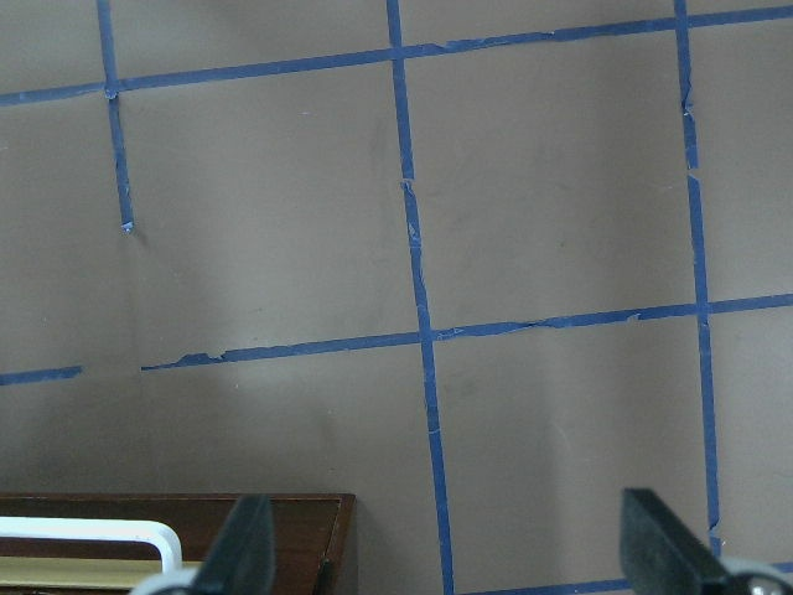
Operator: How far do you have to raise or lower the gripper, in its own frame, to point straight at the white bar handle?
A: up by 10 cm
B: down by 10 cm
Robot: B: down by 10 cm
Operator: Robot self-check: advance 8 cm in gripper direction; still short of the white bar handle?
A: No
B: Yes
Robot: B: Yes
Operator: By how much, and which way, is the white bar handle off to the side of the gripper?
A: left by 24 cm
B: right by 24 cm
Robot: A: left by 24 cm
